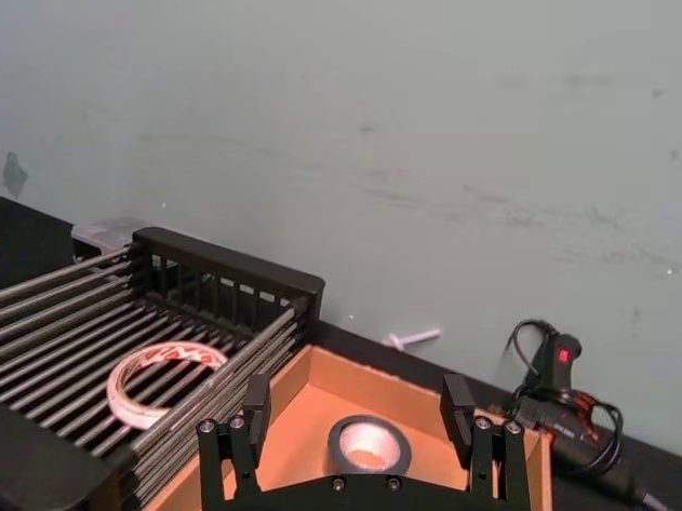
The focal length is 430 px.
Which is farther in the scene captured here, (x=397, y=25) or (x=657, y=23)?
(x=397, y=25)

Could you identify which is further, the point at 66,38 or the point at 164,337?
the point at 66,38

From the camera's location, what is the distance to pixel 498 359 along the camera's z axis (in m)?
0.424

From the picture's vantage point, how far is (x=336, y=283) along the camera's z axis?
48.5 centimetres

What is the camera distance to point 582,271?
0.368m

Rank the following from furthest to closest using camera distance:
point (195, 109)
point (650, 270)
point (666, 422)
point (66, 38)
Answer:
point (66, 38), point (195, 109), point (666, 422), point (650, 270)

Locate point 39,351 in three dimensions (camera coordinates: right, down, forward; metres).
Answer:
(-0.257, 0.082, 0.359)

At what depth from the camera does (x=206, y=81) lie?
48.2 cm

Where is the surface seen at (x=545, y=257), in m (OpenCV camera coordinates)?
(0.182, 0.002, 0.378)

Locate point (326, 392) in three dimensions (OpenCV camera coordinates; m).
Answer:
(-0.013, 0.123, 0.378)

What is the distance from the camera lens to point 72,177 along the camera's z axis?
63.9 cm

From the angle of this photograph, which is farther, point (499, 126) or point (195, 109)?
point (195, 109)

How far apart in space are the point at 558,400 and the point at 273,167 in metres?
0.355

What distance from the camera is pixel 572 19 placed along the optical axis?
32.3cm

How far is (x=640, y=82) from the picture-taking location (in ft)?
1.033

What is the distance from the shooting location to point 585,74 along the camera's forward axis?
328 mm

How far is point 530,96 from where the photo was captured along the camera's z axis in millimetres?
349

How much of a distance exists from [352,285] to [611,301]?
0.247 meters

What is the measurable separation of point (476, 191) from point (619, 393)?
8.87 inches

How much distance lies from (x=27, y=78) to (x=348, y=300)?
0.573m

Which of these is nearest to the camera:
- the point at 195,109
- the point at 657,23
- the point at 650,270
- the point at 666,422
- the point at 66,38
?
the point at 657,23

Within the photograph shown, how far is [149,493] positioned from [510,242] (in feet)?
1.099

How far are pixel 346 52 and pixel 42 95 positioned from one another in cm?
48.5
